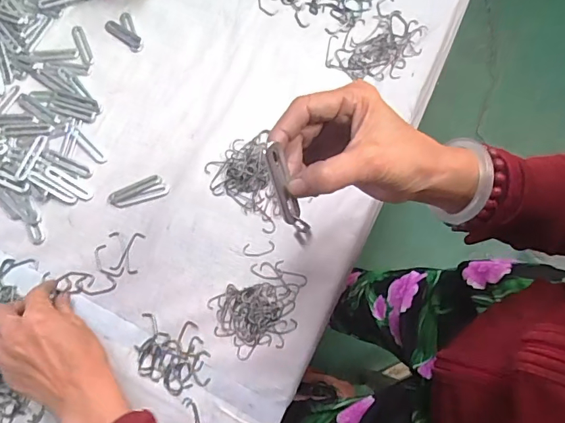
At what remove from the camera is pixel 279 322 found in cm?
45.1

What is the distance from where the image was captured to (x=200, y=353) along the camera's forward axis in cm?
44.7

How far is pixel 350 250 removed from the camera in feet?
1.555

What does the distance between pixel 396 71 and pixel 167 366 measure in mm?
412

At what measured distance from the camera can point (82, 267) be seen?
0.475 m

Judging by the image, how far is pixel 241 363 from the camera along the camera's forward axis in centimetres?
44.3

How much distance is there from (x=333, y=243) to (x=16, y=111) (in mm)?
399

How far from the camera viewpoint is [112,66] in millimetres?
544

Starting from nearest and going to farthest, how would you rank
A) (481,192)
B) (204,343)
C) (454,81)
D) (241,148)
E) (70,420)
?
(481,192) < (70,420) < (204,343) < (241,148) < (454,81)

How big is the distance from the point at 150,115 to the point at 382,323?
0.448 m

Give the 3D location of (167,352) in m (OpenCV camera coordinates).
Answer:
(-0.113, 0.138, 0.448)

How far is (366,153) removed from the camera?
0.866ft

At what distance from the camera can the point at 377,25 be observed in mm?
547

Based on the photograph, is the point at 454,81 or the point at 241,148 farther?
the point at 454,81

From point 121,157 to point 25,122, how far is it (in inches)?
4.88

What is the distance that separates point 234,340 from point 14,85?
39.9 centimetres

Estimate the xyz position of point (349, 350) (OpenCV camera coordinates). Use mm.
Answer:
(172, 357, 1173)

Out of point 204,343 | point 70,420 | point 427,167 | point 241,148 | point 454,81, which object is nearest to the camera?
point 427,167

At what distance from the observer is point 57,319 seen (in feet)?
1.252

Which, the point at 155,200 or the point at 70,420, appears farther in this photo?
the point at 155,200

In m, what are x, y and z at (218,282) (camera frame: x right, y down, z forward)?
(-0.066, 0.073, 0.466)

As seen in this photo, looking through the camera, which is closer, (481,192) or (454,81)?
(481,192)

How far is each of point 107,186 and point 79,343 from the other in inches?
7.28
